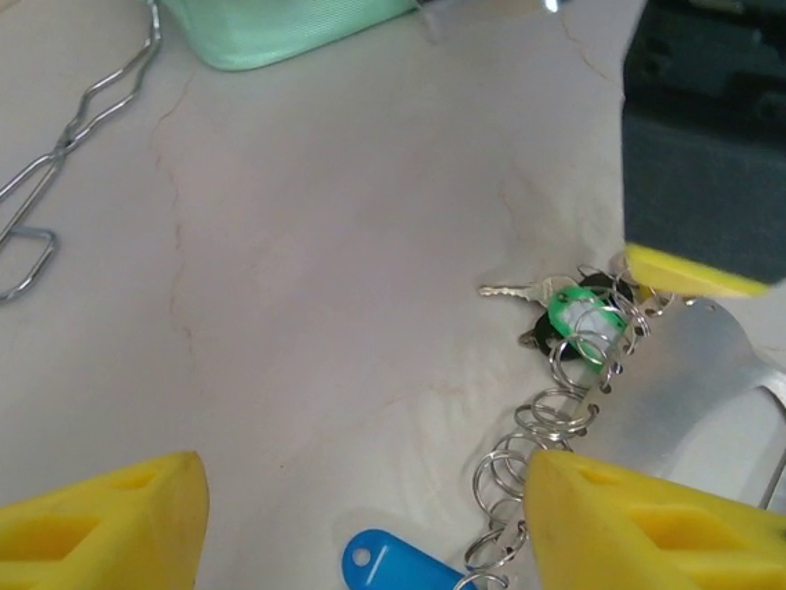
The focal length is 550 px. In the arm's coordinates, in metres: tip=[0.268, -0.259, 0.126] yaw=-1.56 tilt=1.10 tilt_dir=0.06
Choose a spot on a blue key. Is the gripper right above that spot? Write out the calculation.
Blue key: pixel (397, 575)
Where the gripper would land: (399, 576)
Error right in the picture ≈ -0.001 m
Error up in the picture ≈ 0.000 m
Picture right, in the arm's axes = (cos(yaw), sin(yaw)) = (cos(-1.56), sin(-1.56)) = (0.011, -1.000)
Picture up, in the arm's axes = (-sin(yaw), cos(yaw)) = (1.000, 0.011)
Move = error right * picture right + error up * picture up = -0.001 * (0.011, -1.000) + 0.000 * (1.000, 0.011) = (0.000, 0.001) m
New position = tip + move = (0.268, -0.259) + (0.000, 0.001) = (0.268, -0.258) m
Distance to move = sqrt(0.000^2 + 0.001^2) = 0.001 m
Lined up (within 0.02 m)? 0.001 < 0.02, so yes
